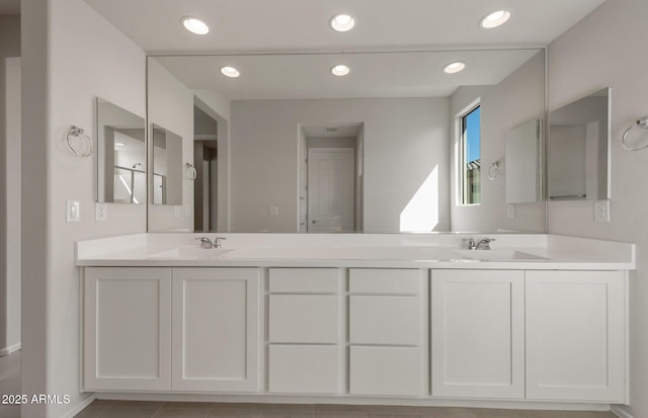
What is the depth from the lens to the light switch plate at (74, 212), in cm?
156.0
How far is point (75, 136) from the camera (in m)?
1.56
